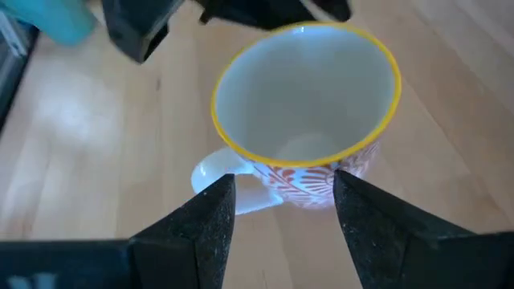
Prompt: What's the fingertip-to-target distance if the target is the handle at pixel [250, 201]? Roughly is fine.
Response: 10 cm

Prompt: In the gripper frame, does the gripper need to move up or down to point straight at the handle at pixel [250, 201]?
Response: down

